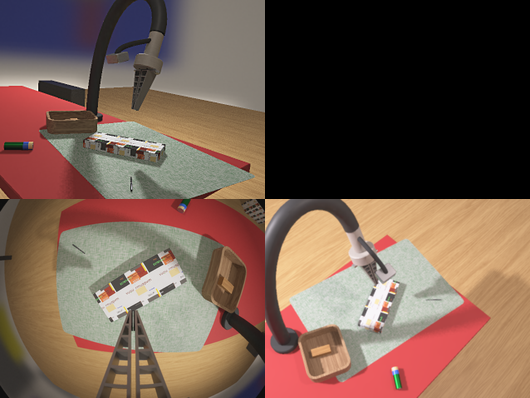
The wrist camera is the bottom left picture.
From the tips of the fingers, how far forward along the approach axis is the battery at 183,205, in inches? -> approximately 6.6 in
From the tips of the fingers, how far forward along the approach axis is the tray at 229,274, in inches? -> approximately 4.1 in
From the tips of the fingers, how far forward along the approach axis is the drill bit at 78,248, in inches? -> approximately 6.7 in
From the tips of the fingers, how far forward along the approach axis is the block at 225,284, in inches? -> approximately 3.0 in
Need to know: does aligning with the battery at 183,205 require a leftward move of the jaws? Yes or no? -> no
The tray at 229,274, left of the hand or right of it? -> right
